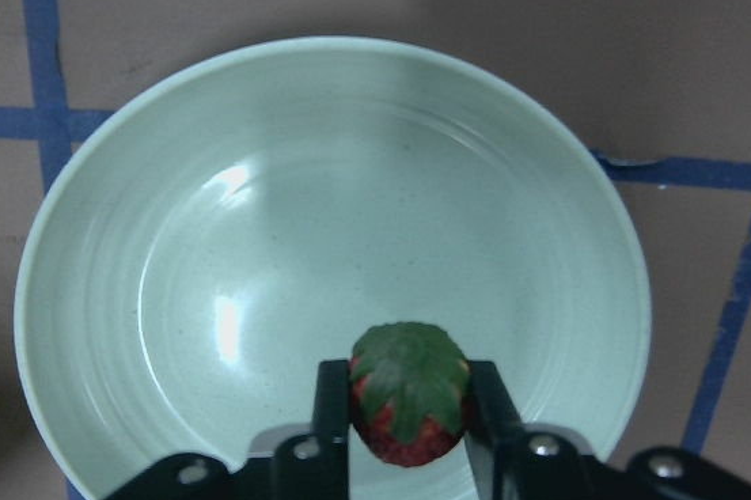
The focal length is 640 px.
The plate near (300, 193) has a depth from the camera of 8 inches.
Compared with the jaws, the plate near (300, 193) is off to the left.
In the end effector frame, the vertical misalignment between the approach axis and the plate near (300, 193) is 2 inches up.
